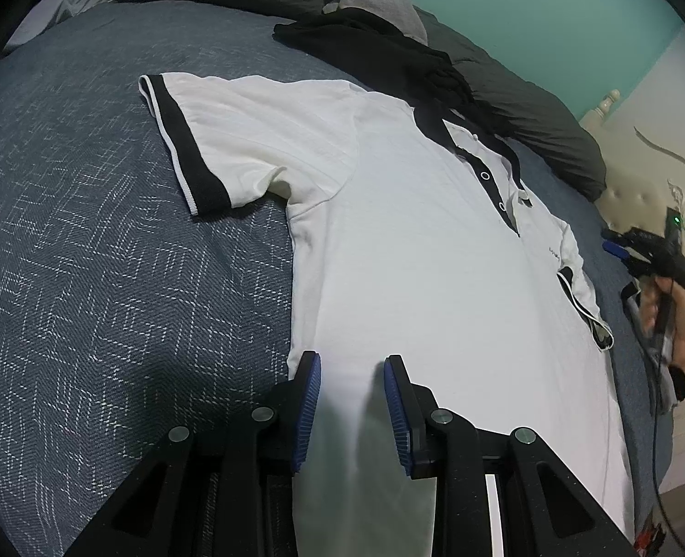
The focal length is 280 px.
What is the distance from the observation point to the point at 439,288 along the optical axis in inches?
6.69

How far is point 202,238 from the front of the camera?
11.7 cm

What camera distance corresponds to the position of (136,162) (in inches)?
4.60

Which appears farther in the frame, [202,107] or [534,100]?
[534,100]

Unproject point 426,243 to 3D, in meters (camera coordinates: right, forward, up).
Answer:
(0.057, 0.185, 0.024)

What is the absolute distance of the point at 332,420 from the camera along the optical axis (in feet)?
0.347

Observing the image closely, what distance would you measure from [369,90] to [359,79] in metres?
0.023

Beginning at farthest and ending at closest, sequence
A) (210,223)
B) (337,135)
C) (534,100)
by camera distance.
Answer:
(534,100) > (337,135) > (210,223)

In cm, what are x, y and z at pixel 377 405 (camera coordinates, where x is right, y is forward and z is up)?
(1.6, 11.7, -5.7)

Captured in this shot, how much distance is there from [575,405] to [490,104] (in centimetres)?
74.1

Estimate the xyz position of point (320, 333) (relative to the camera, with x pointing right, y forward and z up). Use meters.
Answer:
(-0.010, 0.124, -0.025)

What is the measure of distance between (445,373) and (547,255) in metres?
0.279

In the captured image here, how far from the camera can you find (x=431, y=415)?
7.5 cm

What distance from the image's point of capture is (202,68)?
0.196 meters

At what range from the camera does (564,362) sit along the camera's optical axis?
0.656 ft

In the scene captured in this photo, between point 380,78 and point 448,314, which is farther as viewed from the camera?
point 380,78

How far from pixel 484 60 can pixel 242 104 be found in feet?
2.661

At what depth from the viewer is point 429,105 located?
0.322m

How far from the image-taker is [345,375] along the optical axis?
11.9 cm

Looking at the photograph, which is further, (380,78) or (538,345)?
(380,78)

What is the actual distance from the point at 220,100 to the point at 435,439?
0.225 m

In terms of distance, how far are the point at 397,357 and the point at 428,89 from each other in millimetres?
384

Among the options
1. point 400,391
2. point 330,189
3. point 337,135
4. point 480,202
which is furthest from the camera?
point 480,202
